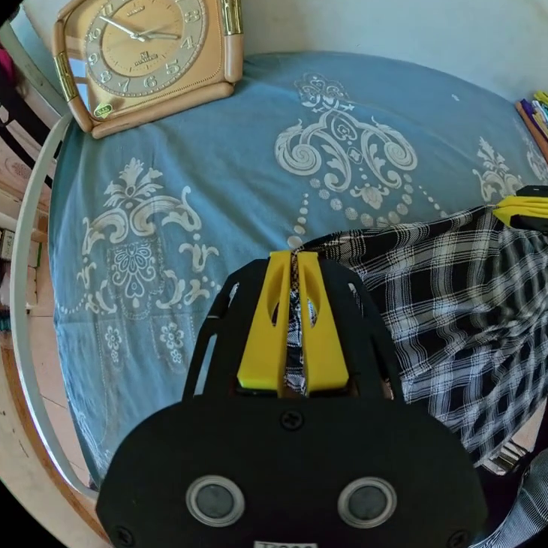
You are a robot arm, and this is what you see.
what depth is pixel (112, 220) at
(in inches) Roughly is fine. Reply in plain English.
13 in, roughly.

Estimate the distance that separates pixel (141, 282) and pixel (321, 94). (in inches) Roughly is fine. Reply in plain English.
Just about 21 in.

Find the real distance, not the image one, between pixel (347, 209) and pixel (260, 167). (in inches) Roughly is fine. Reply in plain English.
Looks like 6 in.

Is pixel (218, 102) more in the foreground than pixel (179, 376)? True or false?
False.

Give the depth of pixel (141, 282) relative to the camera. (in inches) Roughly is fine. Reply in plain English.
About 13 in from the camera.

